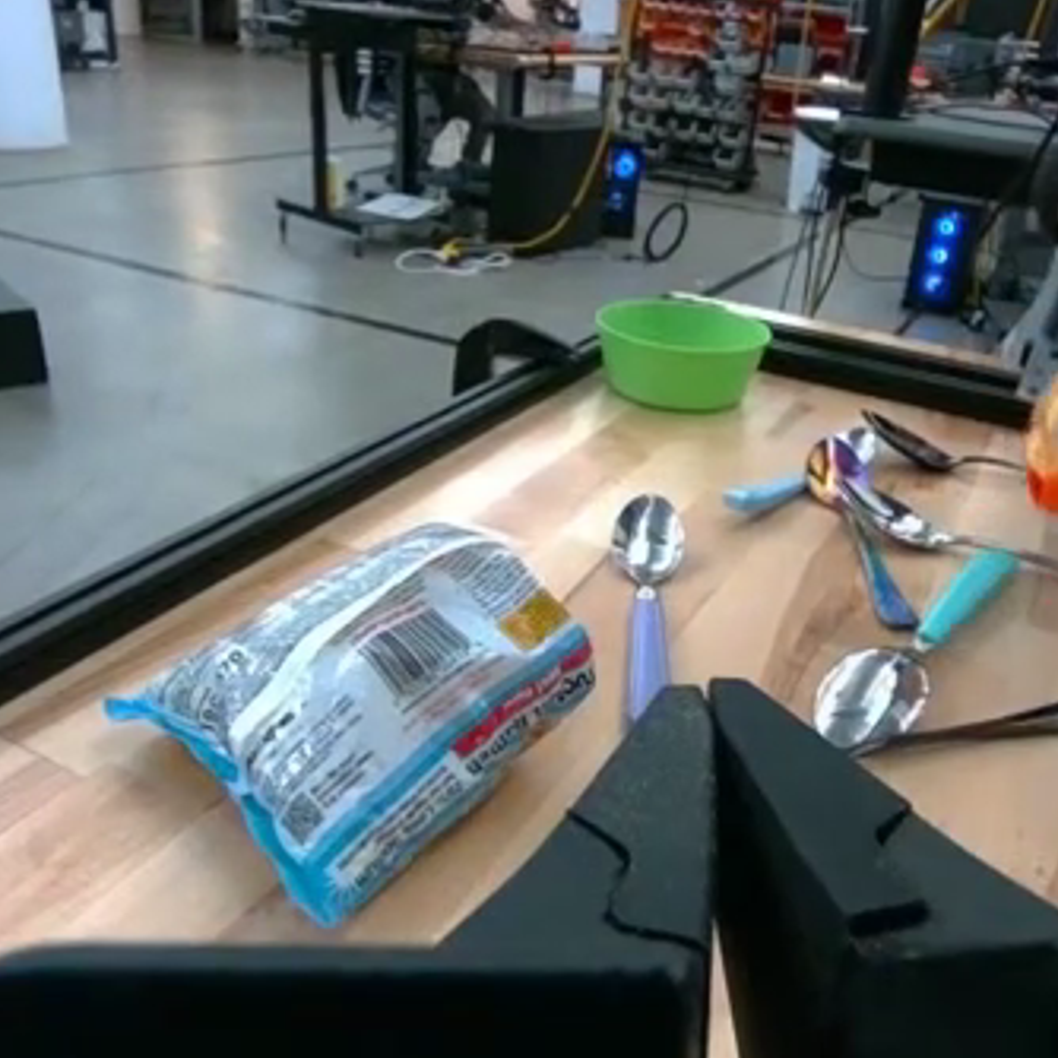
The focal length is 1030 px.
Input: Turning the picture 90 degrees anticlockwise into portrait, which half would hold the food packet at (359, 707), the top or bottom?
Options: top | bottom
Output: bottom
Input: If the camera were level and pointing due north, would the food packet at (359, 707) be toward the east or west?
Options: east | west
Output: west
